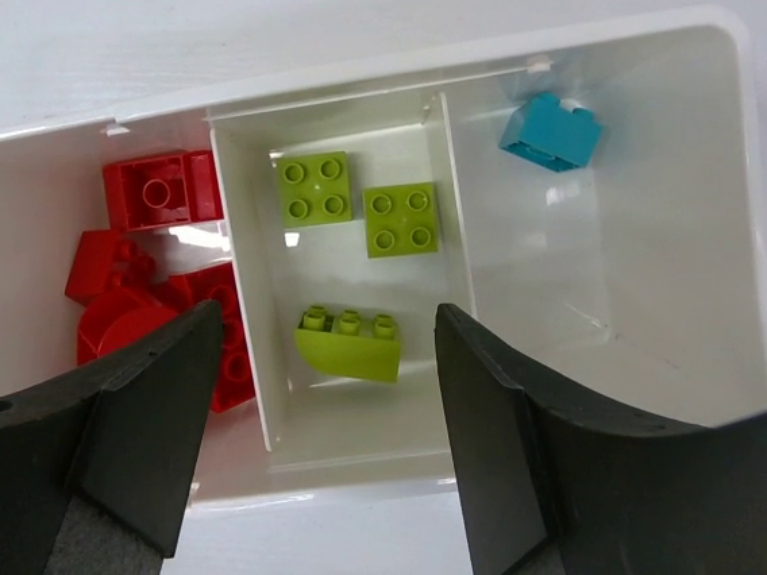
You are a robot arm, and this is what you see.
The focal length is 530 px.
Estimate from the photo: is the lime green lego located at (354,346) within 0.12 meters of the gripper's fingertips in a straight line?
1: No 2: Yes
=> 2: Yes
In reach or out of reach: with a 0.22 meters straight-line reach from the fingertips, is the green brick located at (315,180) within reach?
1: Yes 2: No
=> 1: Yes
